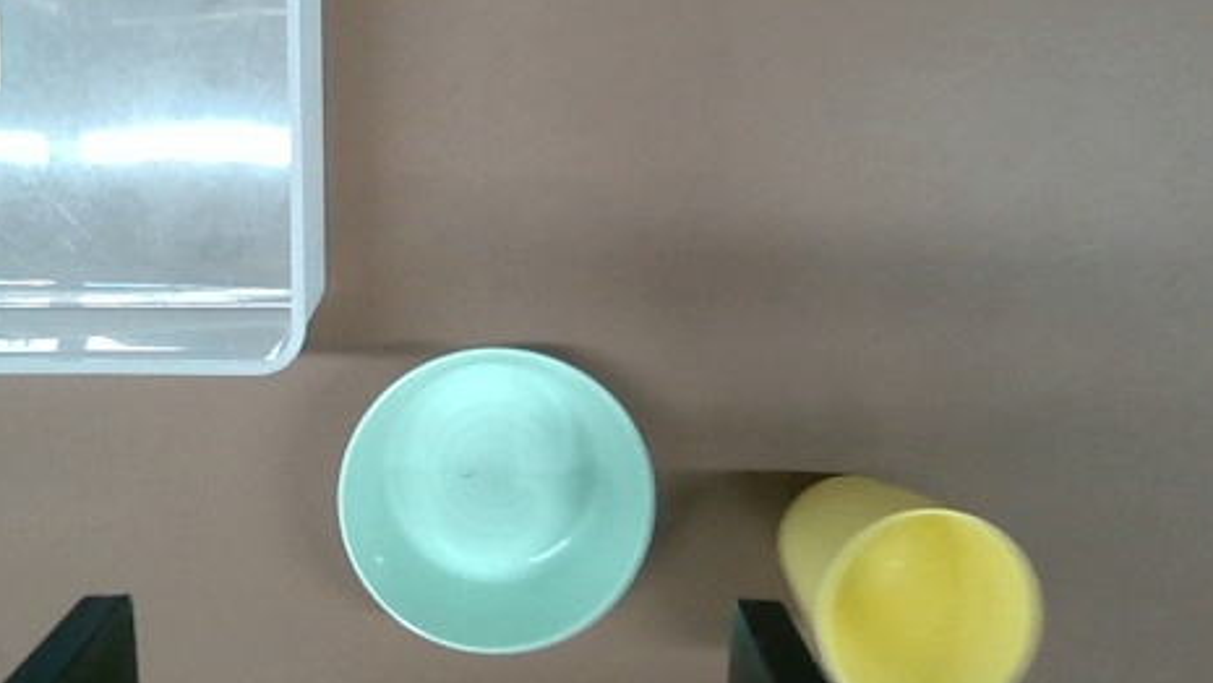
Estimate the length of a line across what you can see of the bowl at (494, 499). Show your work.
Real size: about 12.4 cm
Edges: (337, 500), (656, 500)
Size in the image = 656 - 337 = 319 px
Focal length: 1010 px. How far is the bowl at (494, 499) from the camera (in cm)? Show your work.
Distance = focal length * real size / size in the image = 1010 * 12.4 / 319 = 39.3 cm
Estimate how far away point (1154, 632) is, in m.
0.432
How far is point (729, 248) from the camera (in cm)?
41.8
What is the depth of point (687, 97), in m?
0.413
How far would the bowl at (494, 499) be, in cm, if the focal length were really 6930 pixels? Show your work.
Distance = focal length * real size / size in the image = 6930 * 12.4 / 319 = 269.4 cm
